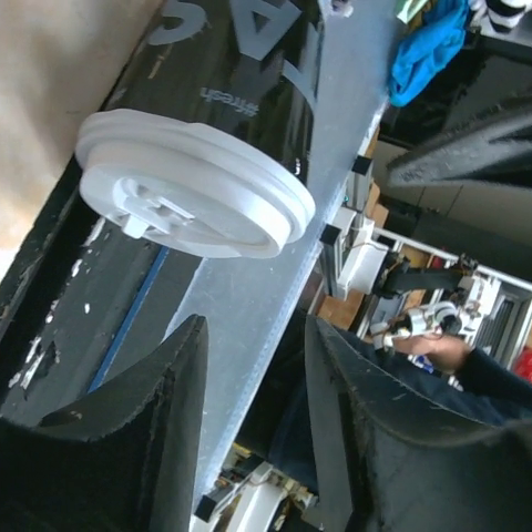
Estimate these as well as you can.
To be level with the white lid, the gripper must still advance 1.2in.
To reach the white lid, the hand has to go left.
